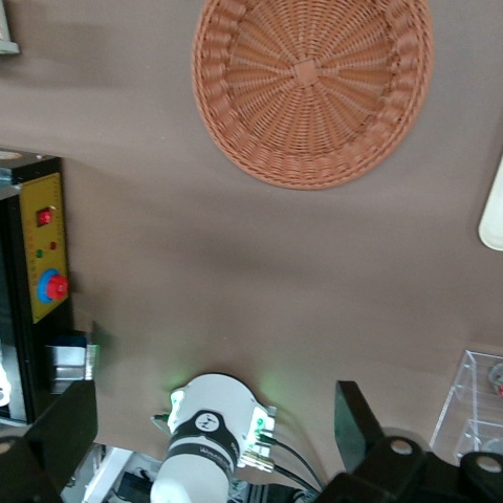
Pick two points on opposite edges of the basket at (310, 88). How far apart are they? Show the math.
Actual span ≈ 28.6 cm
Opposite edges: (195, 94), (424, 94)
Apparent span = 424 - 195 = 229 px
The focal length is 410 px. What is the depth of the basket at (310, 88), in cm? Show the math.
Depth = focal length · actual span / apparent span = 410 · 28.6 / 229 = 51.2 cm
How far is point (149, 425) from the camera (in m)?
0.856
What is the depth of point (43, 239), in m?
0.635
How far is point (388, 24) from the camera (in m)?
0.499
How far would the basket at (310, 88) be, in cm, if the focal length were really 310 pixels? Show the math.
Depth = focal length · actual span / apparent span = 310 · 28.6 / 229 = 38.7 cm
